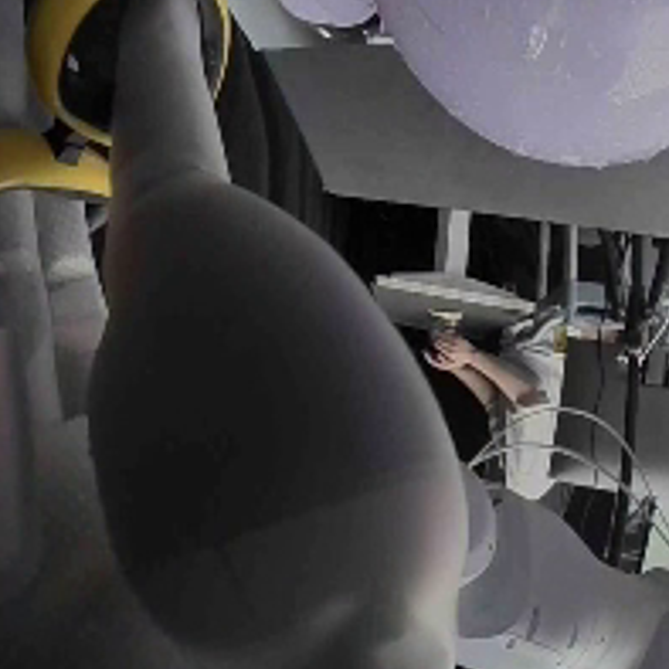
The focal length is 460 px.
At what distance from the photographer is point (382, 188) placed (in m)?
0.697

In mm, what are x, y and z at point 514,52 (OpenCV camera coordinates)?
(59, -62, 128)

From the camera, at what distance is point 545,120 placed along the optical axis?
14.7cm

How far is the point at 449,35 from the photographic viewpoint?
0.137 m

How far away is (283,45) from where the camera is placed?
0.396 m

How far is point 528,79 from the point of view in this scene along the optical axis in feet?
0.443

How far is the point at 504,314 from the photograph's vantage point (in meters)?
1.504

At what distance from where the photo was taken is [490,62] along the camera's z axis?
136 millimetres

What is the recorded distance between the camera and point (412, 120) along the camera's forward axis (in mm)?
515

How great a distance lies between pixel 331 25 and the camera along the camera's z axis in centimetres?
36.7
